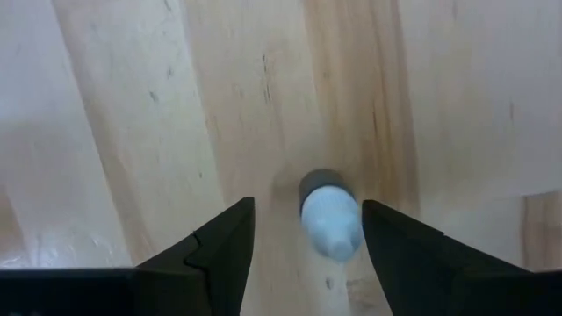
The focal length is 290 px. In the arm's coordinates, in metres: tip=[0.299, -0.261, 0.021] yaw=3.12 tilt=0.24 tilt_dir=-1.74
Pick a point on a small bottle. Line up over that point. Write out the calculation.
Small bottle: at (330, 217)
Going straight down, the gripper lands at: (309, 210)
Gap right in the image ≈ 0.003 m
Gap up in the image ≈ 0.004 m
Image right, in the arm's axes = (cos(yaw), sin(yaw)) = (cos(3.12), sin(3.12)) = (-1.000, 0.022)
Image up, in the arm's axes = (-sin(yaw), cos(yaw)) = (-0.022, -1.000)
Move = gap right × image right + gap up × image up = 0.003 × (-1.000, 0.022) + 0.004 × (-0.022, -1.000) = (-0.003, -0.004) m
Target = tip + move = (0.299, -0.261) + (-0.003, -0.004) = (0.296, -0.265) m
Distance to move = √((-0.003)² + (-0.004)²) = 0.005 m
Lined up before the move (within 0.02 m)? 0.005 < 0.02, so yes
